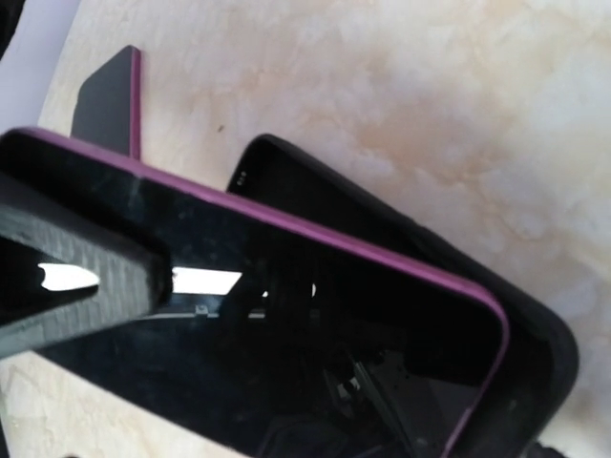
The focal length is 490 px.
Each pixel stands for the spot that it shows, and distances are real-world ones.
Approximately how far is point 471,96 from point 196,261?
0.095m

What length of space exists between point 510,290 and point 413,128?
0.062 m

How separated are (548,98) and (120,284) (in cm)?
12.4

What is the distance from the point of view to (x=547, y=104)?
12.4 cm

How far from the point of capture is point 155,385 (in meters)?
0.130

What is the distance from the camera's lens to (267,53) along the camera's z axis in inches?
8.73

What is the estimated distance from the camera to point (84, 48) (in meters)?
0.458

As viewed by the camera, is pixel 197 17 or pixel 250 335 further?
pixel 197 17

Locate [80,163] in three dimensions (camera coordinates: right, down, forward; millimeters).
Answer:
(-56, -17, 118)

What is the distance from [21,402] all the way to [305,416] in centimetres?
43.8

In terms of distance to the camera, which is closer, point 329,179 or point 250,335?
point 250,335

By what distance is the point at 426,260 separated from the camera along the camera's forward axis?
14.1 cm

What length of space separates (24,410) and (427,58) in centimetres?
47.4

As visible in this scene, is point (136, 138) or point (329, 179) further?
point (136, 138)

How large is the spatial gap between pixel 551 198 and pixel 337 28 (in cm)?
11.4

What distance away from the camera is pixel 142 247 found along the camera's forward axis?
118 millimetres

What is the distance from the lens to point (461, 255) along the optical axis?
0.447 feet

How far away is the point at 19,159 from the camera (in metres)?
0.123

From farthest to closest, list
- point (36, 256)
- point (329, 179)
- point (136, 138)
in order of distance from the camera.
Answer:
point (136, 138), point (329, 179), point (36, 256)

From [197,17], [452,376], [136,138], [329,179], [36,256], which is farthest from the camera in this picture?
[136,138]

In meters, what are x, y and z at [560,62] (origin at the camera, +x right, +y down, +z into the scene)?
(0.073, -0.047, 0.123)

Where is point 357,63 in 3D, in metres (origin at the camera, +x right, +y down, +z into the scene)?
(0.022, -0.063, 0.179)

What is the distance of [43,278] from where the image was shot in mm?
130
